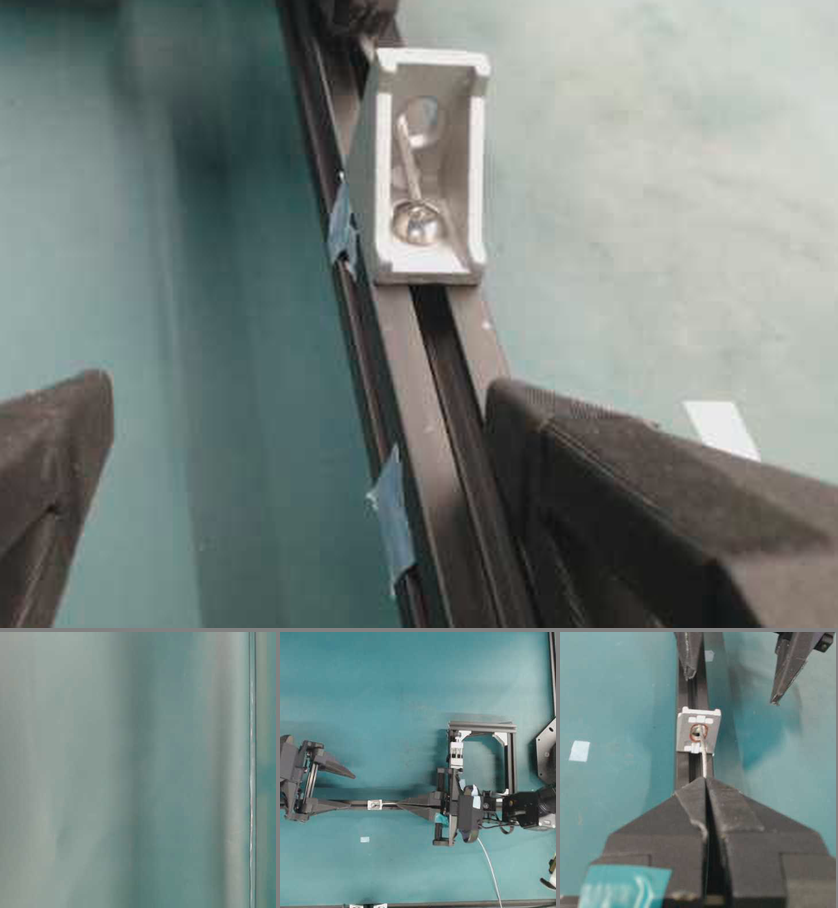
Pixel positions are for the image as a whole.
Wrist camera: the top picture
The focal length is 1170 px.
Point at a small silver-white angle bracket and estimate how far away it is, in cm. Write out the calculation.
Position in the image: (425, 168)
Opposite edges: (413, 283), (418, 48)
Apparent size = √((418 − 413)² + (283 − 48)²) = 235 px
Actual size ≈ 3.8 cm
Distance = focal length × actual size / apparent size = 1170 × 3.8 / 235 = 18.9 cm
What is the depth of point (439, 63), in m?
0.190
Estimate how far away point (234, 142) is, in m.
0.270
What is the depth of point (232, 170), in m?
0.264
